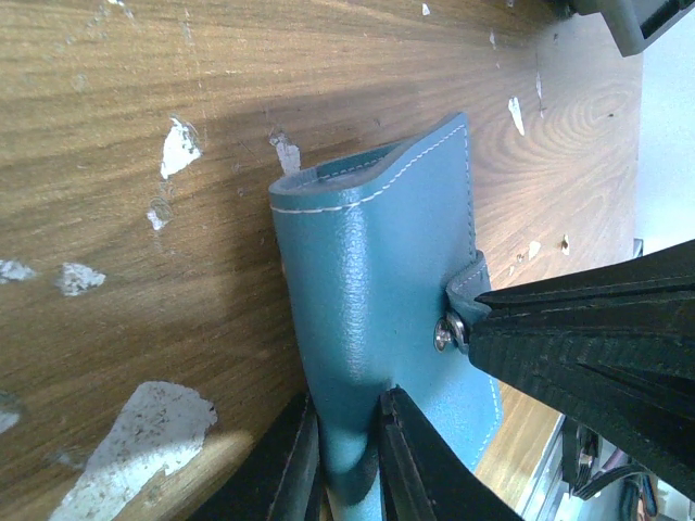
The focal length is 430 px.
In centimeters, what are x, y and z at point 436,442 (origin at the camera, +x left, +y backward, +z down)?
(-1.4, -6.8, 2.8)

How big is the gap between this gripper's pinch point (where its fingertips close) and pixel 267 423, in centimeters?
1.8

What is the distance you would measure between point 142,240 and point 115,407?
26 millimetres

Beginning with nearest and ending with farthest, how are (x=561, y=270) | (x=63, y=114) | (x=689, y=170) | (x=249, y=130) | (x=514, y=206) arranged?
(x=63, y=114) < (x=249, y=130) < (x=514, y=206) < (x=561, y=270) < (x=689, y=170)

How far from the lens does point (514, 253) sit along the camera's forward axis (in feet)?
0.64

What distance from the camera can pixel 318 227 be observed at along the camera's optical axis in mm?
65

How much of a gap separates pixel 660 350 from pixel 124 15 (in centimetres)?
10.6

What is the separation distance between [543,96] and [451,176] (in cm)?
14.6

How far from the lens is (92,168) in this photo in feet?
0.20

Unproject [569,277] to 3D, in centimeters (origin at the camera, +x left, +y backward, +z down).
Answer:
(-5.2, -9.8, 0.3)

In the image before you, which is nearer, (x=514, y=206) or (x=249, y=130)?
(x=249, y=130)

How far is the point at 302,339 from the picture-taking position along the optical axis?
7.5cm

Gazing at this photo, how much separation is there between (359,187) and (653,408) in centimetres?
9.3

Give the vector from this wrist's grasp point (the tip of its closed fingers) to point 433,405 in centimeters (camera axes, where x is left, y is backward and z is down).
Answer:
(-2.2, -1.5, 0.2)

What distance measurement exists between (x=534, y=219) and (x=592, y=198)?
14.1 cm

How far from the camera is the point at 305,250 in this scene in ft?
0.22

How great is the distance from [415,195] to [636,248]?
609 millimetres

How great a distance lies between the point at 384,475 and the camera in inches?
3.28

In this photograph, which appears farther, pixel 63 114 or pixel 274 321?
pixel 274 321

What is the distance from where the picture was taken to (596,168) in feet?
1.05

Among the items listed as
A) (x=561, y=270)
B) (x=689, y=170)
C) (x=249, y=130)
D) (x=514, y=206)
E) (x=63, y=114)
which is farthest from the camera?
(x=689, y=170)

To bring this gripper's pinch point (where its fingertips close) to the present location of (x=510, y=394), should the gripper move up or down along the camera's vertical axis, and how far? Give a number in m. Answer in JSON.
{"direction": "down", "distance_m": 0.030}

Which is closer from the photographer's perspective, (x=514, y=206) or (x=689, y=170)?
(x=514, y=206)

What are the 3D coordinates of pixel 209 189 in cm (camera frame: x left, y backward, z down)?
(2.4, -7.4, -1.3)

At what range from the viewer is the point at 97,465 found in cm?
6.4

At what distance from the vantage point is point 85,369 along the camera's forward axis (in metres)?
0.06

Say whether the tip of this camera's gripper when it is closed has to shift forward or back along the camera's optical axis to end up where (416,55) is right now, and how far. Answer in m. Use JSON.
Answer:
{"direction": "forward", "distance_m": 0.025}
